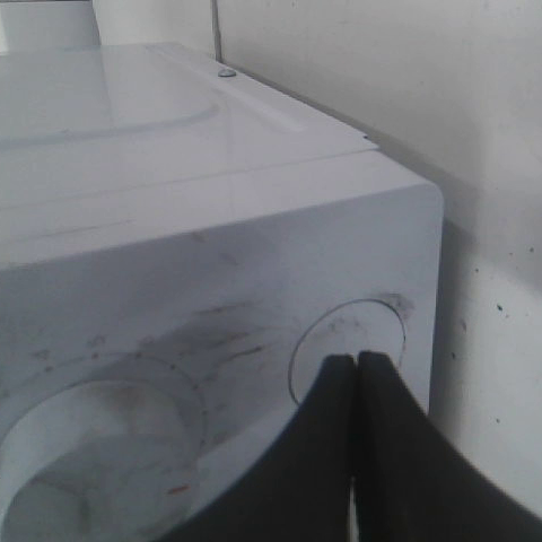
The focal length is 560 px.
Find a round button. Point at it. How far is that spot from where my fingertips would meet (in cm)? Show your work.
Where the fingertips would meet: pixel (354, 395), depth ~ 12.0 cm
Round button: pixel (352, 325), depth ~ 14.6 cm
Ahead = object depth - fingertip depth = 14.6 - 12.0 = 2.6 cm
Right of the fingertips ~ 0.0 cm
Down from the fingertips ~ -1.1 cm
Distance = sqrt(ahead**2 + right**2 + down**2) = sqrt(2.6**2 + 0.0**2 + (-1.1)**2) = 2.8 cm
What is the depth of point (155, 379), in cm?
12.4
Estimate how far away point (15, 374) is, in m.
0.11
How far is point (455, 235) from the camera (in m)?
0.17
